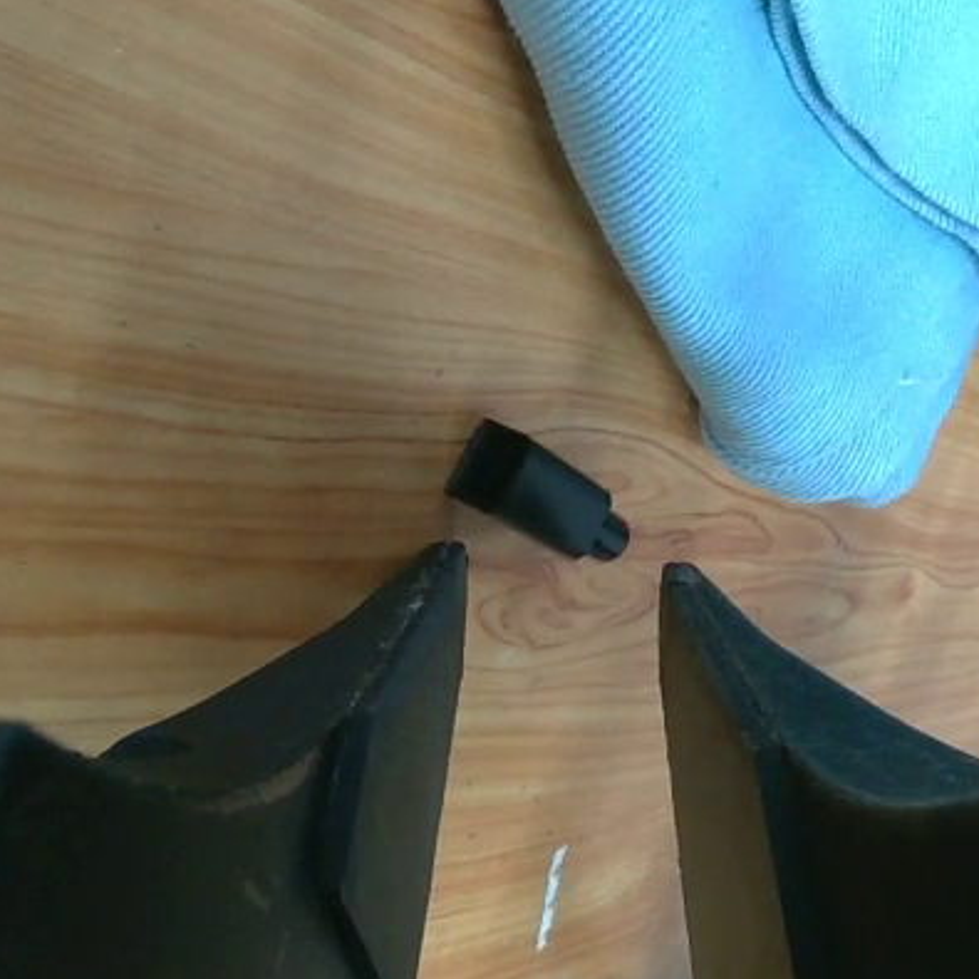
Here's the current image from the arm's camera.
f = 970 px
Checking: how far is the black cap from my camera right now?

That's 14.3 centimetres.

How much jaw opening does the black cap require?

1.3 centimetres, roughly.

